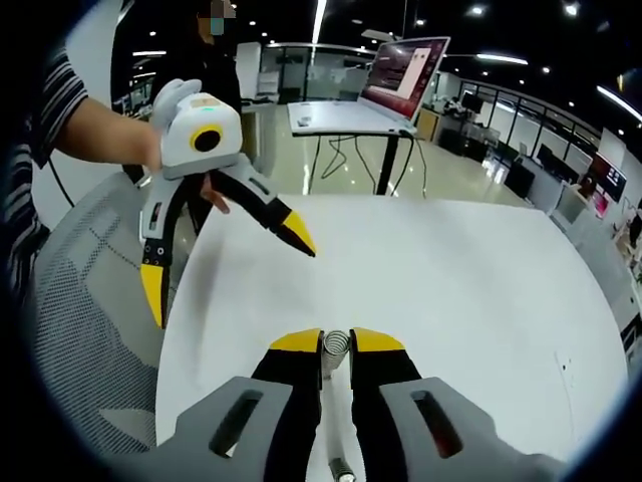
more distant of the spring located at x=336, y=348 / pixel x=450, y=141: Pixel x=450, y=141.
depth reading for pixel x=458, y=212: 18 inches.
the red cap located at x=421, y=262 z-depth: Red cap not visible.
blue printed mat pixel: Not in this picture.
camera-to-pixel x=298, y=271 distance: 11 inches.
